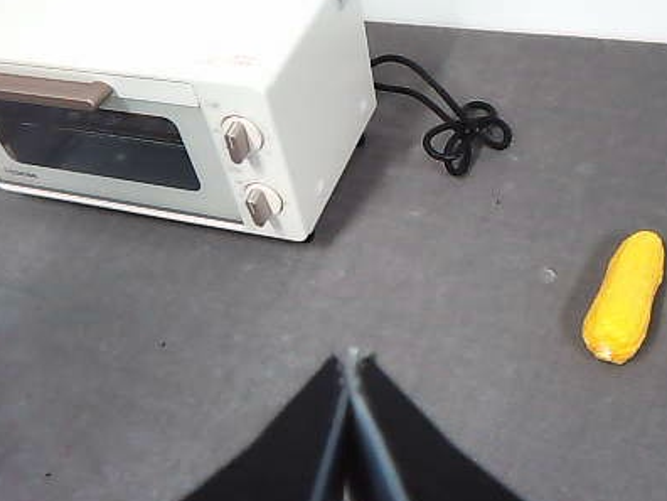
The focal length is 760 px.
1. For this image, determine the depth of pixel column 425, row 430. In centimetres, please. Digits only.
10.2
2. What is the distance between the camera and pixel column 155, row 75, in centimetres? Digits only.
60.2
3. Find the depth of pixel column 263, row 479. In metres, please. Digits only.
0.088
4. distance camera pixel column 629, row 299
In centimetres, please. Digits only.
59.3
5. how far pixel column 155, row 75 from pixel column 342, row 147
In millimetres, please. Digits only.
208
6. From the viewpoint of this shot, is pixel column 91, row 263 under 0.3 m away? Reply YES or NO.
NO.
